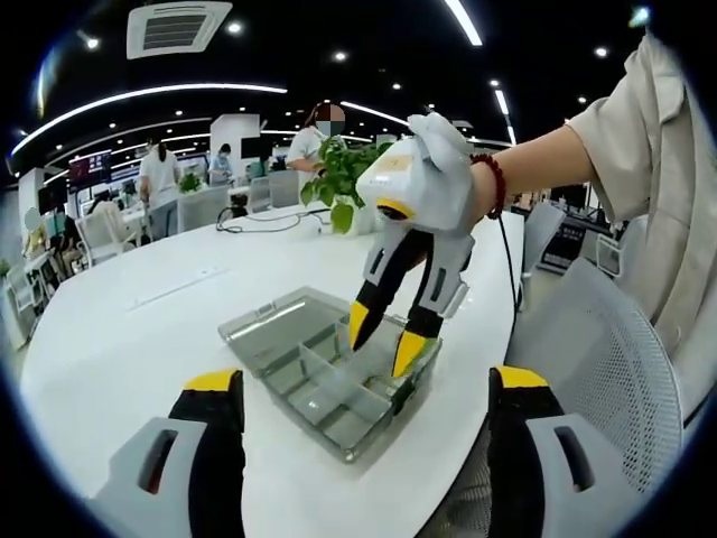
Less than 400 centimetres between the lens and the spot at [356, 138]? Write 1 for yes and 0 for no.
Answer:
0
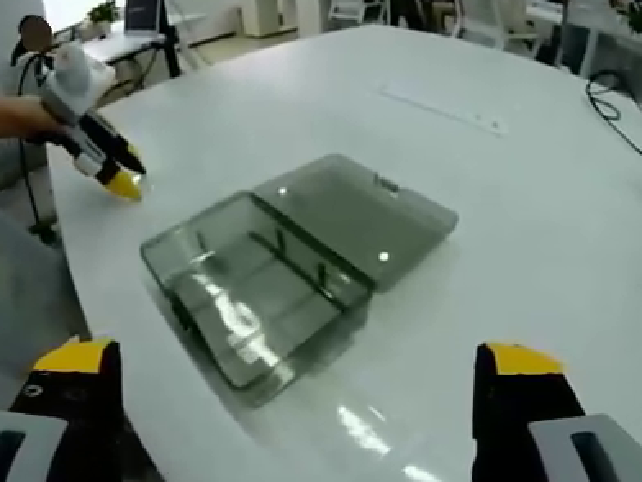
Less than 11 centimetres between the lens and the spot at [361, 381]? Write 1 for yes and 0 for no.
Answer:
0
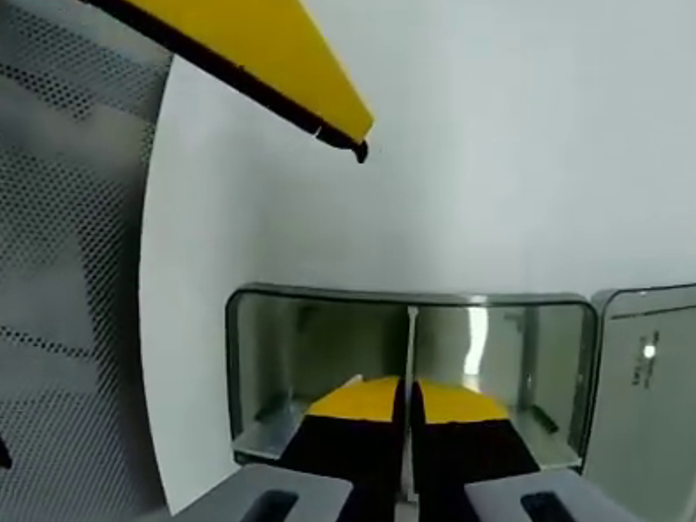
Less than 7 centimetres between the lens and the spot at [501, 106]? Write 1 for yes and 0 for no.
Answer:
0
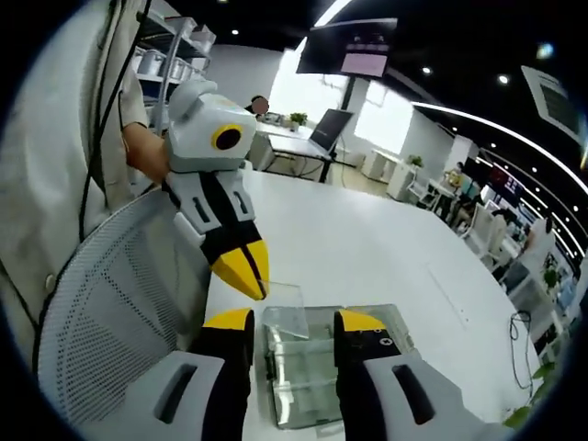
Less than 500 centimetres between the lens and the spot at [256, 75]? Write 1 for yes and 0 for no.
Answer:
1
